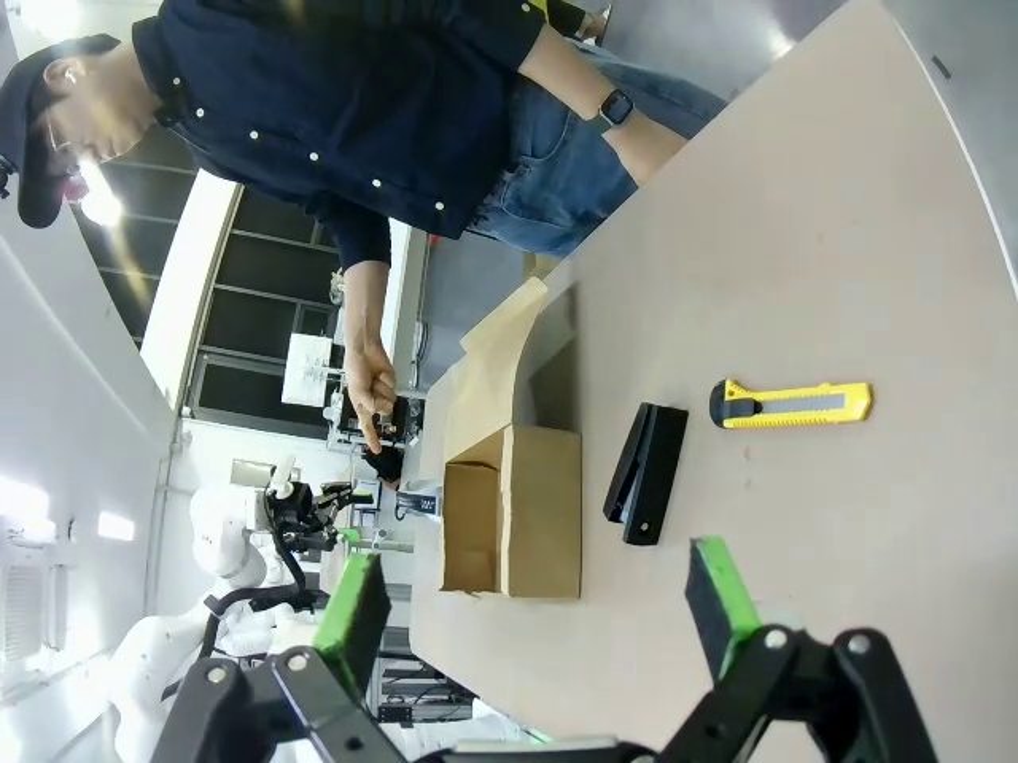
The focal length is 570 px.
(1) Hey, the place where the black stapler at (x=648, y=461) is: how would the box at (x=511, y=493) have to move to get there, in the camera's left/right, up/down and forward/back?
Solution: Right: 11 cm; up: 5 cm; back: 12 cm.
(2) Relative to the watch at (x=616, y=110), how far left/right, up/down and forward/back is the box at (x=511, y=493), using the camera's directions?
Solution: Left: 13 cm; down: 45 cm; back: 6 cm.
